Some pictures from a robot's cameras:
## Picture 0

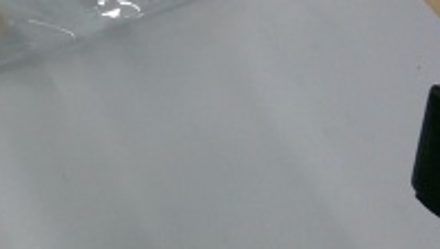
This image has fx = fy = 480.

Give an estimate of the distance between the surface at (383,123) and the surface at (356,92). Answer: 0.025 metres
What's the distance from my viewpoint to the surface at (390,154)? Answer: 0.318 metres
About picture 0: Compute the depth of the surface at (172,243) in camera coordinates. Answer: 0.256 metres
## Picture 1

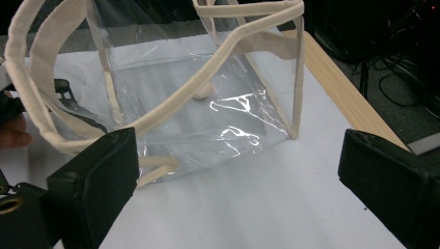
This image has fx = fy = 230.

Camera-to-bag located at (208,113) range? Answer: 0.354 metres
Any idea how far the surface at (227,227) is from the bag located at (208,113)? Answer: 0.166 metres
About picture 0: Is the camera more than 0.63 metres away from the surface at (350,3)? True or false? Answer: False
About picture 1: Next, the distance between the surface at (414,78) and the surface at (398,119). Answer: 0.375 metres
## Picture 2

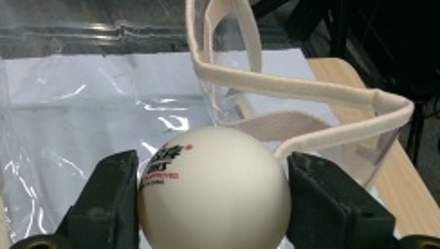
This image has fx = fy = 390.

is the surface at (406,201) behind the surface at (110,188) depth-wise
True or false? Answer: True
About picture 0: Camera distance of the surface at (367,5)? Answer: 0.368 metres
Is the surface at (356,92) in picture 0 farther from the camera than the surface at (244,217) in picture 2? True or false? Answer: True
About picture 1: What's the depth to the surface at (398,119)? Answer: 1.282 metres
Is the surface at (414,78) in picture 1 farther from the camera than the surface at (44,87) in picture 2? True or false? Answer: True
